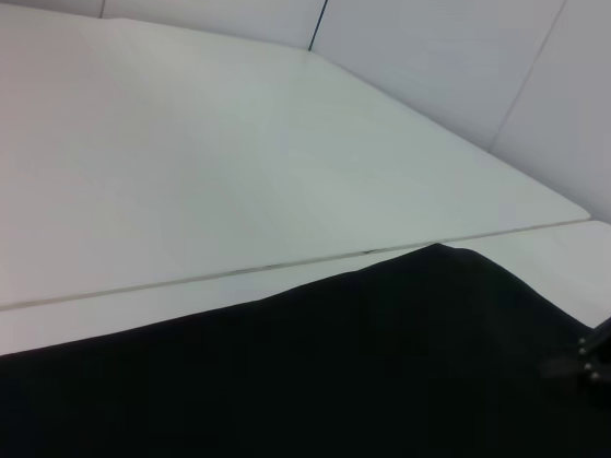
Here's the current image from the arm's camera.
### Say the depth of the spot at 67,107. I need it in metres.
0.596 m

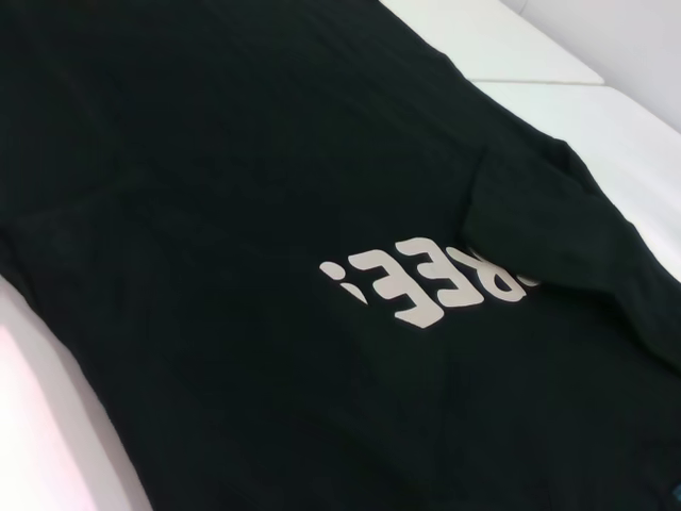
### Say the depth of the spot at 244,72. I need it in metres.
0.448 m

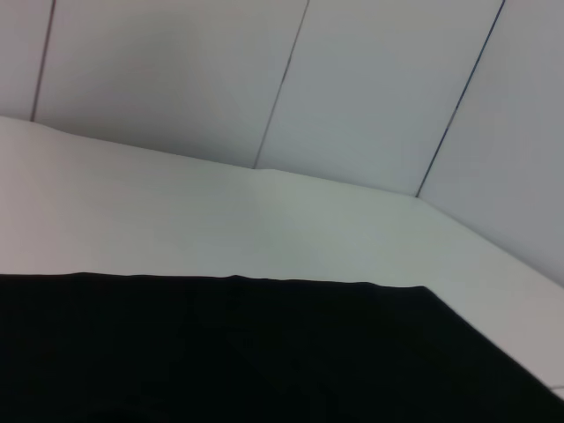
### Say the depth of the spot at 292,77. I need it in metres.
0.938 m

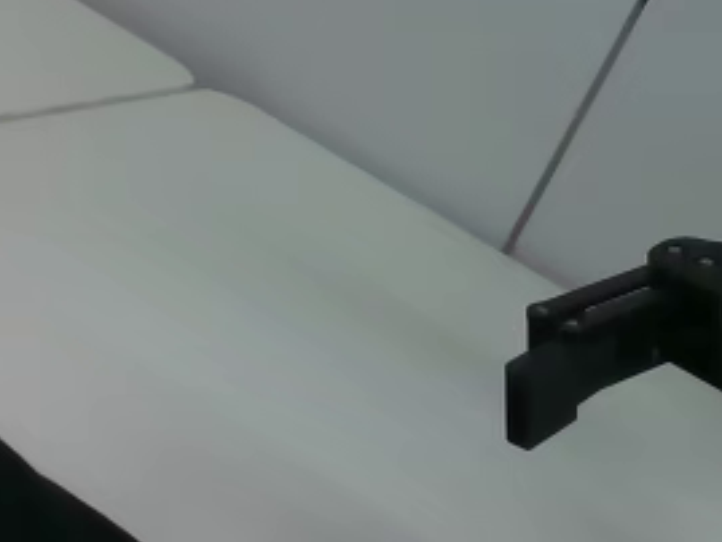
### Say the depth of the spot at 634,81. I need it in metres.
0.900 m

